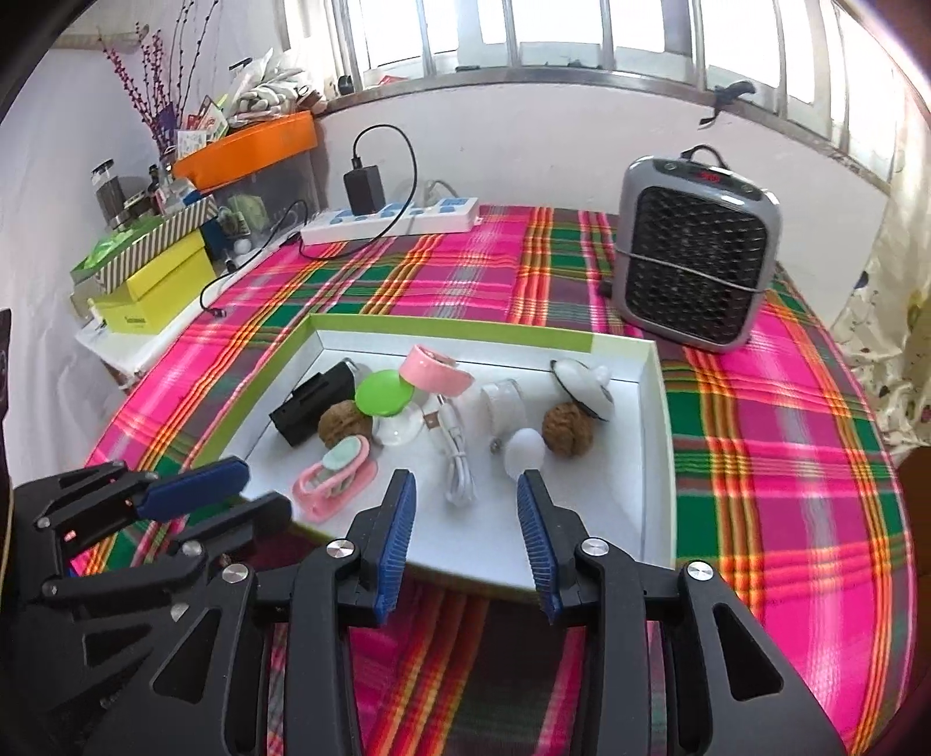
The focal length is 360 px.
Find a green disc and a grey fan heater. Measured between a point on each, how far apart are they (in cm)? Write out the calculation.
Green disc: pixel (382, 393), depth: about 18.7 cm
Grey fan heater: pixel (693, 256), depth: about 18.4 cm
Offset across the image: about 21.0 cm
Depth offset = 18.7 - 18.4 = 0.3 cm
Straight-line distance = sqrt(offset across the image^2 + depth offset^2) = sqrt(21.0^2 + 0.3^2) = 21.0 cm
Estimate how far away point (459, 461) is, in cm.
18.0
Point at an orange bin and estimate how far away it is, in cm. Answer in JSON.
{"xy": [251, 149], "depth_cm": 38.0}
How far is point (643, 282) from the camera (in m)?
0.216
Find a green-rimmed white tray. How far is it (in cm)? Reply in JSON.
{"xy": [658, 407], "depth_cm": 16.2}
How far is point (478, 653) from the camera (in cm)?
12.1
